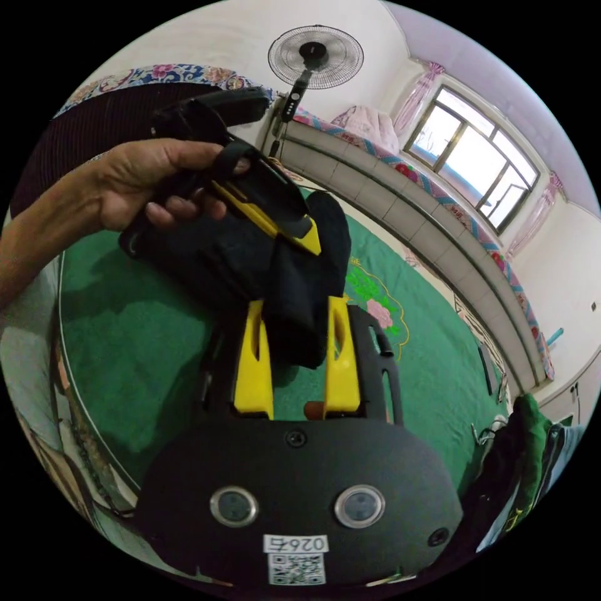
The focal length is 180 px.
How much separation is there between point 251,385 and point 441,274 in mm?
1393

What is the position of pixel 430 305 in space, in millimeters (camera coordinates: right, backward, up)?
(391, -456, -3)

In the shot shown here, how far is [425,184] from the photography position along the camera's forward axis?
0.763 meters

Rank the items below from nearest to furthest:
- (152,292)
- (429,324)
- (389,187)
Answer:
(152,292) < (429,324) < (389,187)

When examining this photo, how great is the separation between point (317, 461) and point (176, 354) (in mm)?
210

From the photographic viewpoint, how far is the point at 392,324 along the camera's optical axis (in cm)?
34.7

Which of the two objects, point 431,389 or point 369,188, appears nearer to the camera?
point 431,389

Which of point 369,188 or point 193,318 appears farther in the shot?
point 369,188

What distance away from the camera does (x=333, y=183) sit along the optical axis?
1.078 metres

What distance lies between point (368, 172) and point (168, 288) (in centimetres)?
124.9

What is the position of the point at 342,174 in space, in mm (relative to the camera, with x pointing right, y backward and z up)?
(279, -1006, 890)

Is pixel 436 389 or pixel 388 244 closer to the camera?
pixel 436 389

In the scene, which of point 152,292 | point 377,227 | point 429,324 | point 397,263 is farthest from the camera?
point 377,227

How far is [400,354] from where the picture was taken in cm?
30.4

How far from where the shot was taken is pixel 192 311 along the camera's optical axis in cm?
21.5

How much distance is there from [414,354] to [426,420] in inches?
5.43

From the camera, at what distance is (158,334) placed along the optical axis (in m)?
0.178

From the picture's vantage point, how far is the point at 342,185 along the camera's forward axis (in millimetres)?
1060

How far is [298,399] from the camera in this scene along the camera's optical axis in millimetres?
204

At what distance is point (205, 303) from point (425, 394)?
0.415 metres

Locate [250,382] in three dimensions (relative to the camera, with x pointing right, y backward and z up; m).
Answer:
(-0.022, -0.067, -0.032)

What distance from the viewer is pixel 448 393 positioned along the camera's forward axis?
0.947 ft
